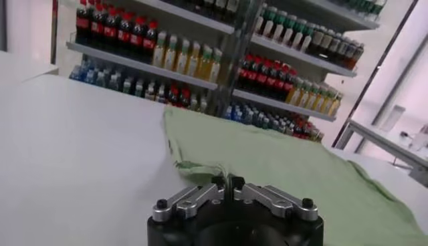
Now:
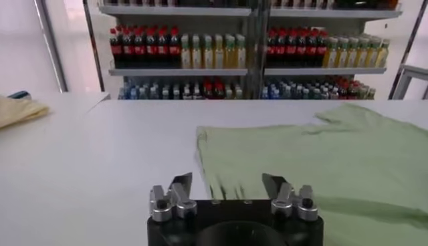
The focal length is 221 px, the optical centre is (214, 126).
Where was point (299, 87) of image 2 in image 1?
[260, 115]
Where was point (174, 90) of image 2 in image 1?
[137, 85]
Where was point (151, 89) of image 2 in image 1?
[112, 76]
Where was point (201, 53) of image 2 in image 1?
[175, 55]
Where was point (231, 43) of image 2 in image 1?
[207, 54]
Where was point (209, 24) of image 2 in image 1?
[190, 29]
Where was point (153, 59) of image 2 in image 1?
[122, 46]
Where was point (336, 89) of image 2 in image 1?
[292, 125]
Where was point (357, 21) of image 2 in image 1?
[320, 70]
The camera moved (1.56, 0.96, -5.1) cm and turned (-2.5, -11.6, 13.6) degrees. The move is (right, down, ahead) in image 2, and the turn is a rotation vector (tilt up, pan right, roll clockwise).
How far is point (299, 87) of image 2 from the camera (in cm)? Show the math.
Match in image 1: (260, 115)
Lens distortion: small
Corrected for the turn = (260, 115) rotated by (2.5, 11.6, -13.6) degrees = (304, 88)
Parallax in x = 304 - 299 = 5 px, too small to triangulate
Depth ≈ 156.9 cm
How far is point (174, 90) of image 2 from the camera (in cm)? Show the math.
Match in image 1: (137, 85)
Lens distortion: small
Corrected for the turn = (137, 85) rotated by (2.5, 11.6, -13.6) degrees = (176, 91)
Parallax in x = 176 - 174 = 2 px, too small to triangulate
Depth ≈ 154.6 cm
